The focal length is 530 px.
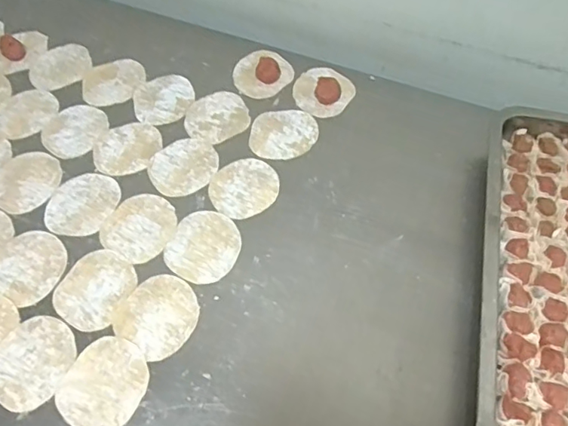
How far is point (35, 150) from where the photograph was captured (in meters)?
0.64

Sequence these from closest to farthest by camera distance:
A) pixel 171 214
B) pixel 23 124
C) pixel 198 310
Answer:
pixel 198 310 → pixel 171 214 → pixel 23 124

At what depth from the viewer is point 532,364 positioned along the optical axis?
0.48 meters

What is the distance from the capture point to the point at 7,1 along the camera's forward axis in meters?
0.79

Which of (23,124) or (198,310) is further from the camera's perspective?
(23,124)

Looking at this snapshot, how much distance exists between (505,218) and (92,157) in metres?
0.47

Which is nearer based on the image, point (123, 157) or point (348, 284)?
point (348, 284)

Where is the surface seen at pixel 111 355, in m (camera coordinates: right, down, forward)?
(-0.165, 0.136, 0.510)

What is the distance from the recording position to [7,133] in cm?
64.7

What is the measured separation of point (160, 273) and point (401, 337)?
0.835 feet

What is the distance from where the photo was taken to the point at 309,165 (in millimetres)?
633

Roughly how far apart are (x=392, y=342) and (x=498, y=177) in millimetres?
211

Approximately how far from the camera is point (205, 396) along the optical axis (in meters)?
0.49

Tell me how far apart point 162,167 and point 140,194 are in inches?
1.79

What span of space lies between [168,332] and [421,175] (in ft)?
1.11

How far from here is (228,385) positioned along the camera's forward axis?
0.50m

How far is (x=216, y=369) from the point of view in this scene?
503 mm

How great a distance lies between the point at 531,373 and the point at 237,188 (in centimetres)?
35.2

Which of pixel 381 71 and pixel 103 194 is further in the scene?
pixel 381 71

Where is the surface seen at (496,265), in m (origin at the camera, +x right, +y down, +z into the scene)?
(0.204, 0.050, 0.512)

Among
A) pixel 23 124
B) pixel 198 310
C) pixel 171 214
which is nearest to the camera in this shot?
pixel 198 310

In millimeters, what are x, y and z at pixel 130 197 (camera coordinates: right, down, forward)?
(-174, -18, 605)

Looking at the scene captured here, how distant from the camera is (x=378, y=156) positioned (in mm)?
647
